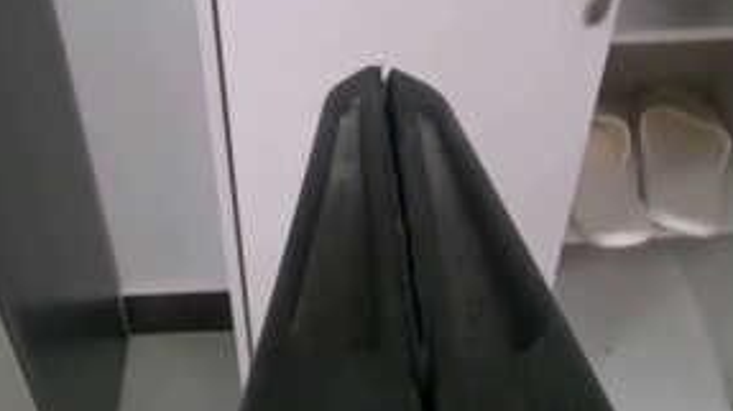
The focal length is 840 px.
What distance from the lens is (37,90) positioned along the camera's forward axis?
0.717 m

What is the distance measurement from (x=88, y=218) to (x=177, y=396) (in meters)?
0.273

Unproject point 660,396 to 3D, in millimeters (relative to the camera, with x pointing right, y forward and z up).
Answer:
(292, 900, -191)

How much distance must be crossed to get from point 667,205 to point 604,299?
22.5 centimetres

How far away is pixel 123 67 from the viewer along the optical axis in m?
0.825

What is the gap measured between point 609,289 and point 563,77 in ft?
1.574

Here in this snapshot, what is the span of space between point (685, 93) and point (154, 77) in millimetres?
536

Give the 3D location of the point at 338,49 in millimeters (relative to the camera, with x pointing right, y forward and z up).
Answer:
(-19, 515, 95)

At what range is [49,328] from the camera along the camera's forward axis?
0.755m

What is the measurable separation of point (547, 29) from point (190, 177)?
0.517m

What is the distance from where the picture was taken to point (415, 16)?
506 mm

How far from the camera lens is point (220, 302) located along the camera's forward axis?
1075 mm

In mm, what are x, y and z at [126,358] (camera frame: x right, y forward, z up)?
(-304, 1073, -190)

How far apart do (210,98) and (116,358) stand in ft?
1.942

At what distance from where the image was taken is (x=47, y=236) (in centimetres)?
74.7

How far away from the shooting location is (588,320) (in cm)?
94.8

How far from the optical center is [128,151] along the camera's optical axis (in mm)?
898

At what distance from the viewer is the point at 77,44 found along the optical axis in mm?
798
